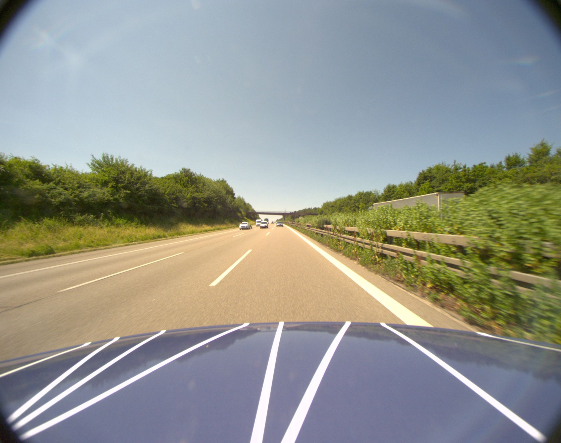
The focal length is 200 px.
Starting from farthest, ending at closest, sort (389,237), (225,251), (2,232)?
(2,232) → (225,251) → (389,237)

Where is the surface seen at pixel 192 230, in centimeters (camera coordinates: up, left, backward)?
(-120, 1561, -3437)

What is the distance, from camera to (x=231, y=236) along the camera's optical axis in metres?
23.0

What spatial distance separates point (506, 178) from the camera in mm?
24933

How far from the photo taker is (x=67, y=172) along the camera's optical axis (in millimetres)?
21436

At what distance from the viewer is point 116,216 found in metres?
23.7

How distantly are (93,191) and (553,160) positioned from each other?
49.7 m

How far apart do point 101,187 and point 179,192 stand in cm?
1602

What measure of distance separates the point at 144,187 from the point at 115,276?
2538cm

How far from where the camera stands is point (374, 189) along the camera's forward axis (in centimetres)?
6133

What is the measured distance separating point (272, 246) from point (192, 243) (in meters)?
8.18

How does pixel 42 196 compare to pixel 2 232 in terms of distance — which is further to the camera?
pixel 42 196

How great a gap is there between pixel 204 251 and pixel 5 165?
17.5 metres

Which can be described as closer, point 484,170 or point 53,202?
point 53,202

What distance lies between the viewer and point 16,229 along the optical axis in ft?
44.3

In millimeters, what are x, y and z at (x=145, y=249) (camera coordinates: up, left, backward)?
(-1844, 9782, -14109)

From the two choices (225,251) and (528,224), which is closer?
(528,224)

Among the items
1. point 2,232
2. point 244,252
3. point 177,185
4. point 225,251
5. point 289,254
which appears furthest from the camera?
point 177,185

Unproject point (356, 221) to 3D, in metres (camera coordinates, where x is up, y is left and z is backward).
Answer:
(0.12, -3.89, -10.21)

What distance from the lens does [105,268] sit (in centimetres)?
819

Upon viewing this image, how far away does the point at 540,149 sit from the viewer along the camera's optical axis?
73.0ft

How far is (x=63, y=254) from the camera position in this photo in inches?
514

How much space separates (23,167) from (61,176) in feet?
8.54
